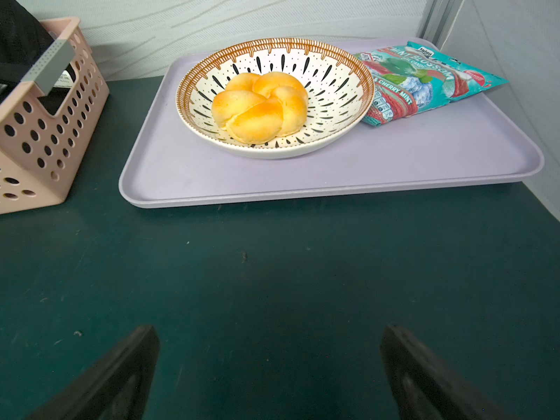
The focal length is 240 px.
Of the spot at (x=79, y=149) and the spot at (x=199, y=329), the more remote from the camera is the spot at (x=79, y=149).
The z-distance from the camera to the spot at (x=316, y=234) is 19.8 centimeters.
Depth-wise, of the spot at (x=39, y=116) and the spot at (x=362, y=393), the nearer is the spot at (x=362, y=393).
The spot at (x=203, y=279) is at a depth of 17.6 centimeters.
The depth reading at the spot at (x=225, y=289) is 17.2 centimeters.
